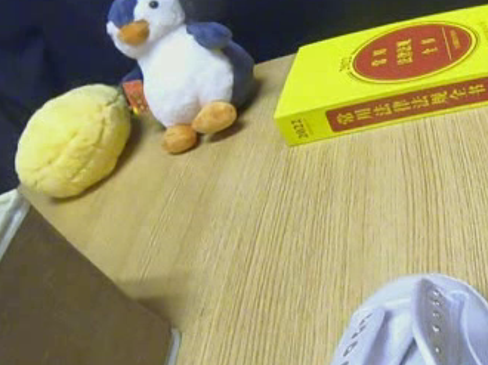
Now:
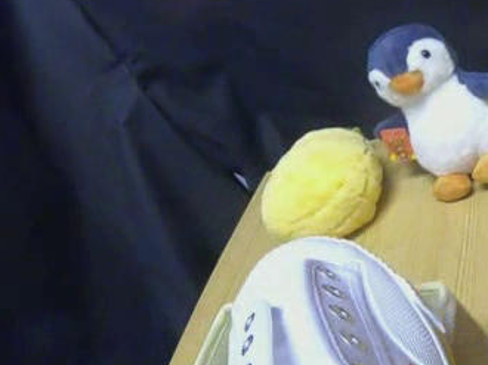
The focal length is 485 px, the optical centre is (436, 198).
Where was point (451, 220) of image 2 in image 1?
[172, 172]
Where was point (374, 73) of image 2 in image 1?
[109, 24]
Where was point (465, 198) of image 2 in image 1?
[190, 150]
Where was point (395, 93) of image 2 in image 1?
[125, 44]
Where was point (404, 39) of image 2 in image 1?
out of view
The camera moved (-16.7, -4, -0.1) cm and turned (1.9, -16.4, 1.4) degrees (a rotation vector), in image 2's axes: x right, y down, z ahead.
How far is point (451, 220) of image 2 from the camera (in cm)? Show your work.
Same point in image 1: (172, 172)
Lens distortion: too large to triangulate
Depth by eye ≈ 54.9 cm
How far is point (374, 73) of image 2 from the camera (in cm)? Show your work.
Same point in image 1: (109, 24)
Lens distortion: too large to triangulate
Depth by eye ≈ 51.9 cm
